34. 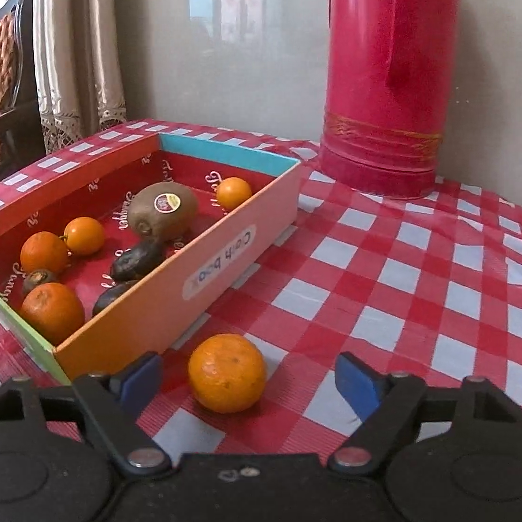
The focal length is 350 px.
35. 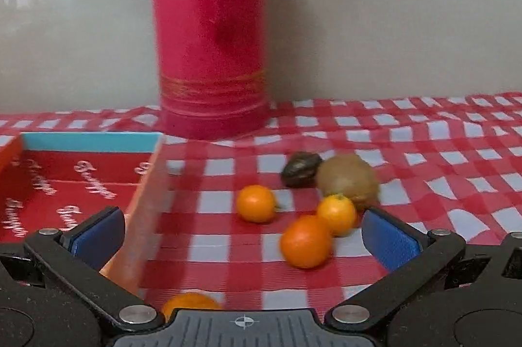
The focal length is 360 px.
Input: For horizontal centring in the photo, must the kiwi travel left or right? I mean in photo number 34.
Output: Right
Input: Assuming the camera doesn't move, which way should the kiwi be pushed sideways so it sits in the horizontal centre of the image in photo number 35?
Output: Left
